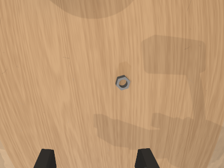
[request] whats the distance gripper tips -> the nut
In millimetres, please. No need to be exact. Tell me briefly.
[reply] The fingertips are 86 millimetres from the nut.
